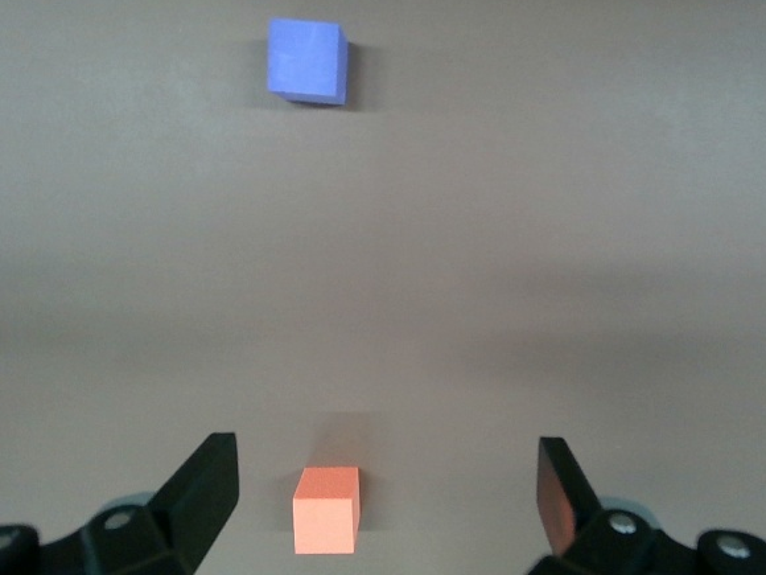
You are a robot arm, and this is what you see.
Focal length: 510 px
How much space is there between your fingertips and the orange block?
1. 40.6 cm
2. 75.0 cm
-> 1. 40.6 cm
How much space is there between your fingertips and the small matte sky-blue cube?
1. 57.5 cm
2. 37.2 cm
-> 2. 37.2 cm
